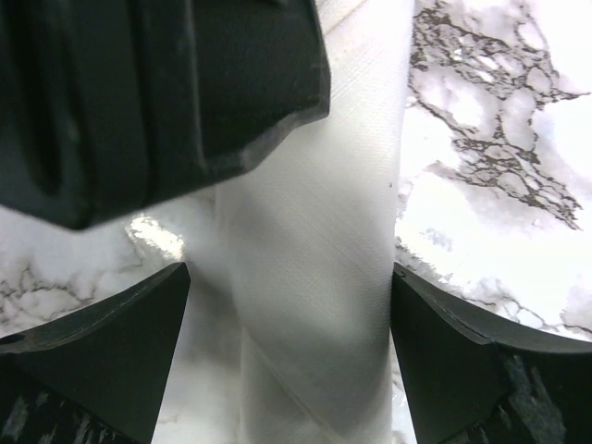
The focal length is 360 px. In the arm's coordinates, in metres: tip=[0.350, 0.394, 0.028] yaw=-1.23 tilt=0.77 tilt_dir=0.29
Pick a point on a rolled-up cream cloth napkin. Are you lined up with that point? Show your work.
Rolled-up cream cloth napkin: pixel (307, 221)
Where the gripper would land if it went straight down: (283, 271)
Error right in the image ~ 0.007 m
Error up in the image ~ 0.024 m
Image right, in the arm's axes = (cos(yaw), sin(yaw)) = (cos(-1.23), sin(-1.23)) = (0.334, -0.942)
Image up, in the arm's axes = (-sin(yaw), cos(yaw)) = (0.942, 0.334)
Move = error right * image right + error up * image up = 0.007 * (0.334, -0.942) + 0.024 * (0.942, 0.334) = (0.025, 0.001) m
Target = tip + move = (0.350, 0.394) + (0.025, 0.001) = (0.375, 0.395) m
Distance to move = sqrt(0.025**2 + 0.001**2) = 0.025 m
Lined up (within 0.02 m)? 0.025 >= 0.02, so no
